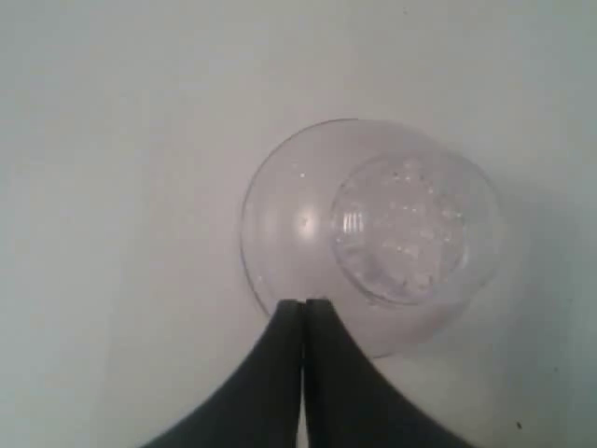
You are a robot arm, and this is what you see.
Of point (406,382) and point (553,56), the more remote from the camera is point (553,56).
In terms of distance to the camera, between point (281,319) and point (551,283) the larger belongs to point (551,283).
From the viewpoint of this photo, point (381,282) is 170 millimeters away.
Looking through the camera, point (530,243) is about 202 millimeters away.
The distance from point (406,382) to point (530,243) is 81 millimeters.
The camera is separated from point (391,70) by 199 millimeters.
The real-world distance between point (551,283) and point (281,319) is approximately 152 millimeters.
